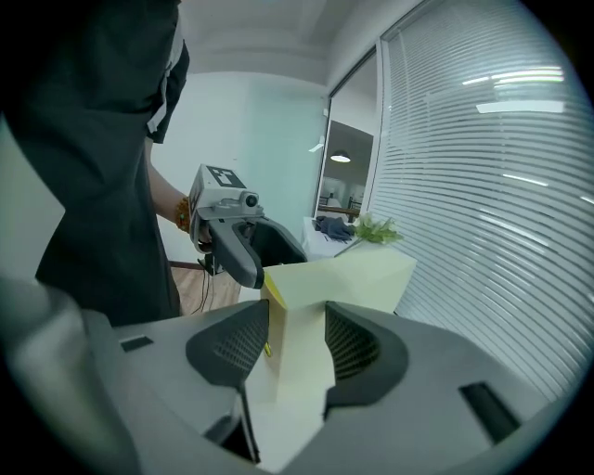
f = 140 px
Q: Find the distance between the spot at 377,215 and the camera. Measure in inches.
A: 26.3 inches.
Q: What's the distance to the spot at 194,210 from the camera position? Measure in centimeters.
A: 15.4 centimeters.
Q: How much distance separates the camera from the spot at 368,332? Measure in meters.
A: 0.061 meters.
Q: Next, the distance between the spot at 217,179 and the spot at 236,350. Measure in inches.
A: 7.5 inches.
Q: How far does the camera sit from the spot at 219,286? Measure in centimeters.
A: 140.0 centimeters.
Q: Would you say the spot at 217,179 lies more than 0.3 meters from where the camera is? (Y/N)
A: N.
